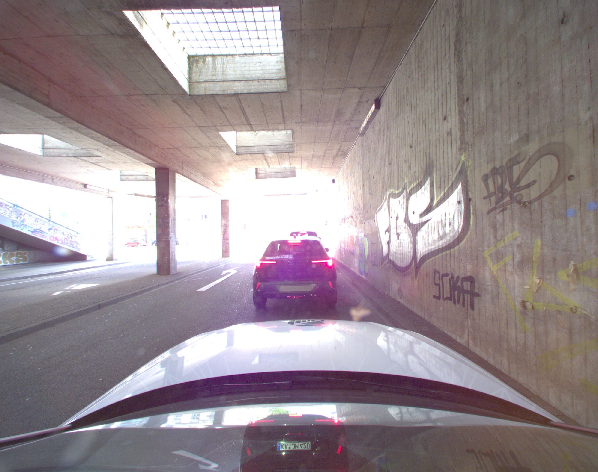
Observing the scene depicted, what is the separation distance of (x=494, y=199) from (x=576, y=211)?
0.72 metres

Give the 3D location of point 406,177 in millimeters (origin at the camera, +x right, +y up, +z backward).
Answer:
(2017, 1102, -4386)

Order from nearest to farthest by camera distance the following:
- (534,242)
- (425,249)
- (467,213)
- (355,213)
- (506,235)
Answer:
1. (534,242)
2. (506,235)
3. (467,213)
4. (425,249)
5. (355,213)

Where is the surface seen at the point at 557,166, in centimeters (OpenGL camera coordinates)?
(204, 54, -179)

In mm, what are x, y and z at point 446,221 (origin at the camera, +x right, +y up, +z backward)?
(2023, 189, -3153)

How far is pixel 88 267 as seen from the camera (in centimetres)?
1274

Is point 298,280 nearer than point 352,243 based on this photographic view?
Yes

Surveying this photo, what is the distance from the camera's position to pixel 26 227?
1217 centimetres

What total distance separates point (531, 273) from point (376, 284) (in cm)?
442

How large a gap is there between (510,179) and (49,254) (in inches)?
900

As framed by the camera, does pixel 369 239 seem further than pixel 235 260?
No

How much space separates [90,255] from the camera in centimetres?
1581

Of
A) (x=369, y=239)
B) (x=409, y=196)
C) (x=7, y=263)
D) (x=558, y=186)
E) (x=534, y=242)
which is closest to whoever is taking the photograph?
(x=558, y=186)

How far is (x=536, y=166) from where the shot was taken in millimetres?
1961

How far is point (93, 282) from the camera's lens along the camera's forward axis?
7.92 m

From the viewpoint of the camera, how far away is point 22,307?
4711 millimetres

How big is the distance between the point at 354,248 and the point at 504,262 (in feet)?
21.1

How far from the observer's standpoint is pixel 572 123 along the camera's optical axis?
5.58ft

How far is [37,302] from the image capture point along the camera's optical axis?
4946 mm

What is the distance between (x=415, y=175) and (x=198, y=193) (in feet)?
52.6

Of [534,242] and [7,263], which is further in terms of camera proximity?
[7,263]

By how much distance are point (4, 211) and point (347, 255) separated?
17.2m

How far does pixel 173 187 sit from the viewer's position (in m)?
8.84
